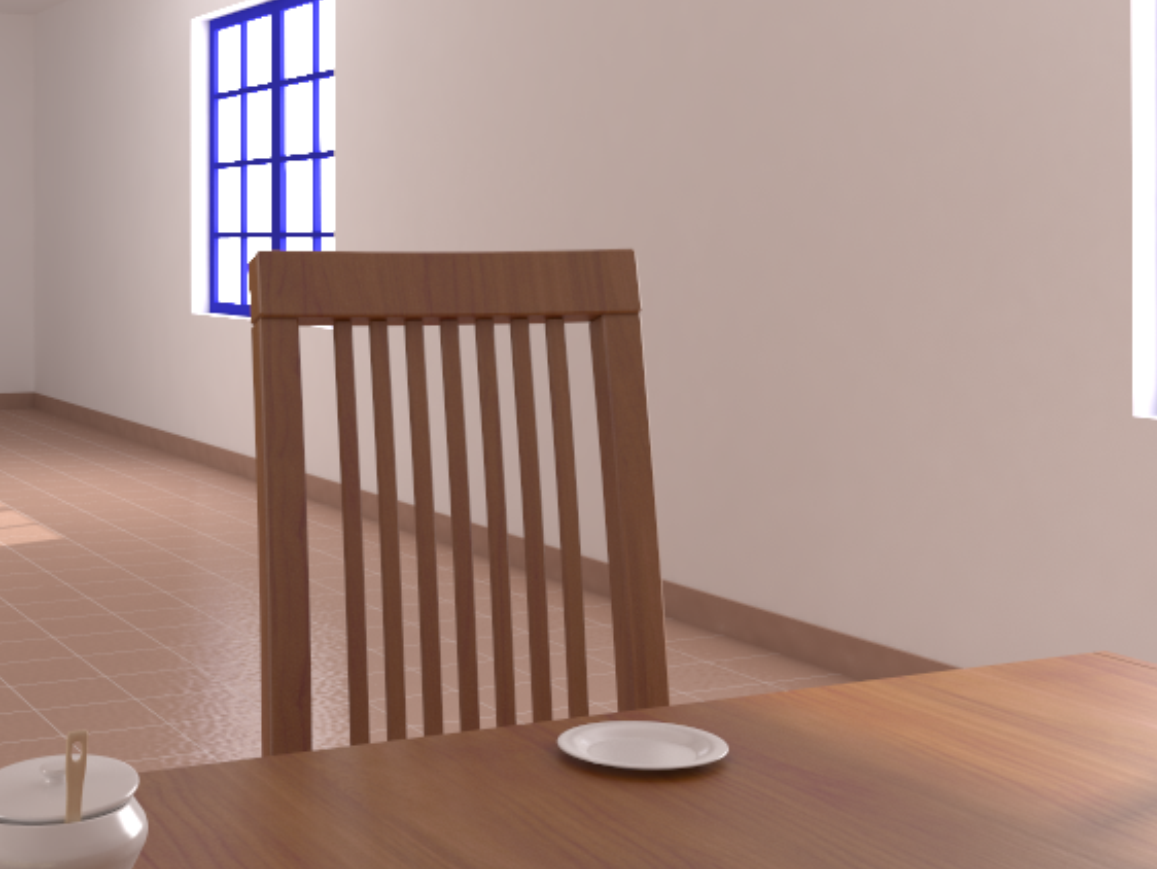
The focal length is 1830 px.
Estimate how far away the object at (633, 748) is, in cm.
117.1
